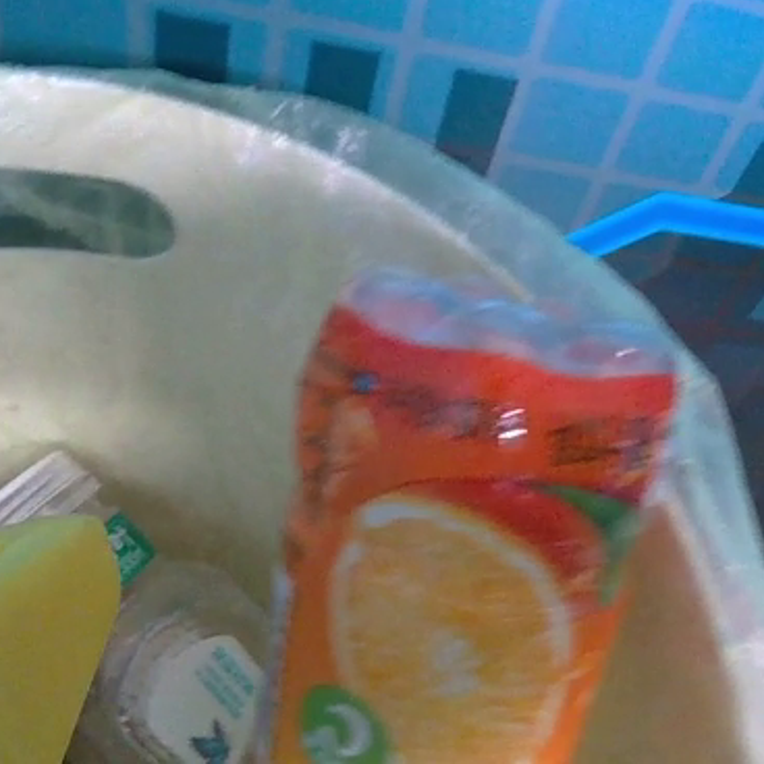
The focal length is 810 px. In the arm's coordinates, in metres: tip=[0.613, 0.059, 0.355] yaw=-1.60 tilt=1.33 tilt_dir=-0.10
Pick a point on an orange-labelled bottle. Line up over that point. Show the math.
Orange-labelled bottle: at (461, 536)
Where the gripper would land: (447, 667)
Gap right in the picture: about -0.003 m
Gap up in the picture: about 0.012 m
Picture right, in the arm's axes = (cos(yaw), sin(yaw)) = (cos(-1.60), sin(-1.60)) = (-0.029, -1.000)
Picture up, in the arm's axes = (-sin(yaw), cos(yaw)) = (1.000, -0.029)
Move = gap right * picture right + gap up * picture up = -0.003 * (-0.029, -1.000) + 0.012 * (1.000, -0.029) = (0.012, 0.003) m
New position = tip + move = (0.613, 0.059) + (0.012, 0.003) = (0.625, 0.062) m
Length of the move = sqrt(0.012^2 + 0.003^2) = 0.012 m
Lined up before the move (within 0.02 m)? 0.012 < 0.02, so yes
